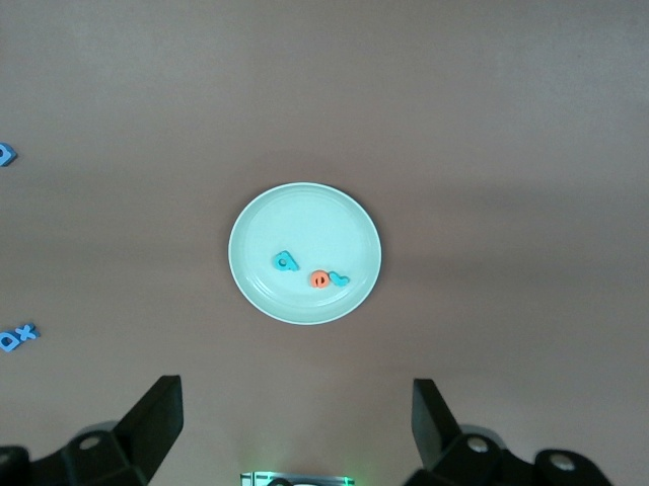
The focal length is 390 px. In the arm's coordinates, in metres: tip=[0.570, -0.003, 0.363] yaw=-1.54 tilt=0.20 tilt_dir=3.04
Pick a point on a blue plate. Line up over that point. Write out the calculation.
Blue plate: at (298, 230)
Going straight down, the gripper lands at: (322, 204)
Gap right in the image ≈ -0.033 m
Gap up in the image ≈ -0.036 m
Image right, in the arm's axes = (cos(yaw), sin(yaw)) = (cos(-1.54), sin(-1.54)) = (0.031, -1.000)
Image up, in the arm's axes = (-sin(yaw), cos(yaw)) = (1.000, 0.031)
Move = gap right × image right + gap up × image up = -0.033 × (0.031, -1.000) + (-0.036) × (1.000, 0.031) = (-0.037, 0.032) m
New position = tip + move = (0.570, -0.003) + (-0.037, 0.032) = (0.533, 0.029) m
Length of the move = √((-0.037)² + 0.032²) = 0.049 m
Lined up already (within 0.02 m)? 0.049 ≥ 0.02, so no
